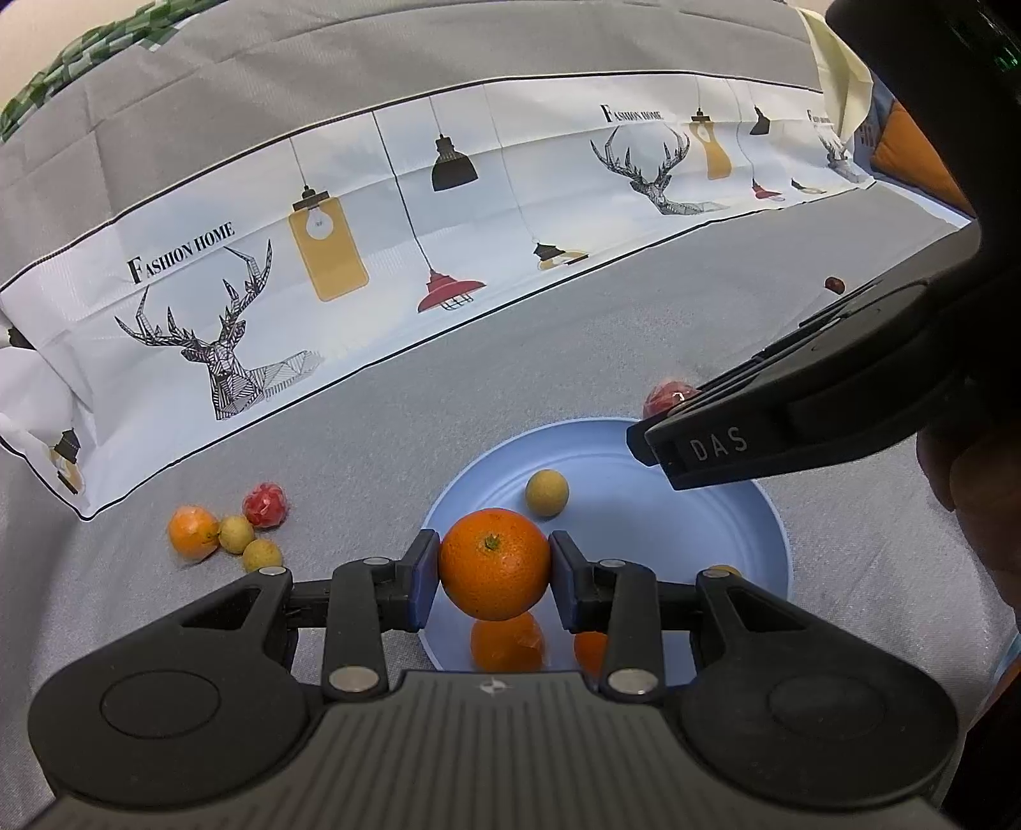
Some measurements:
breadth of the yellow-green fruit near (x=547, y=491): 2.5 cm
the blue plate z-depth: 27.1 cm
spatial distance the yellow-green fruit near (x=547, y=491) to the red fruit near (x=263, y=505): 18.9 cm
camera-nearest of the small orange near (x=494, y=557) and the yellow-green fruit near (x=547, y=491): The small orange
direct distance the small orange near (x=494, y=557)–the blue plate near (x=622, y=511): 15.5 cm
